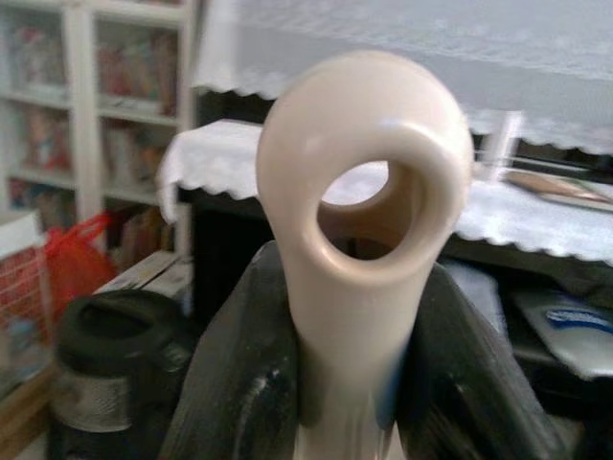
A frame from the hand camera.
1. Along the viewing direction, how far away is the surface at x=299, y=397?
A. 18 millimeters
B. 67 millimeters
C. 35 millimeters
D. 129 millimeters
B. 67 millimeters
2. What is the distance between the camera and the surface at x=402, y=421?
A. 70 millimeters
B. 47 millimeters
A. 70 millimeters
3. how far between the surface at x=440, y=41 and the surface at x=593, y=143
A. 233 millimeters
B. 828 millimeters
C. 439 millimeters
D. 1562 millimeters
C. 439 millimeters
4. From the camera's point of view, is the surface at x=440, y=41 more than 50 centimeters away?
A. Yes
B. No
A. Yes
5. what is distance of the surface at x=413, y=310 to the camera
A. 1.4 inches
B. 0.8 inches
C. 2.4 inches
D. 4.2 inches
C. 2.4 inches
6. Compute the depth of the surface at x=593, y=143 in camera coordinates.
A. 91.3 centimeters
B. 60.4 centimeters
A. 91.3 centimeters
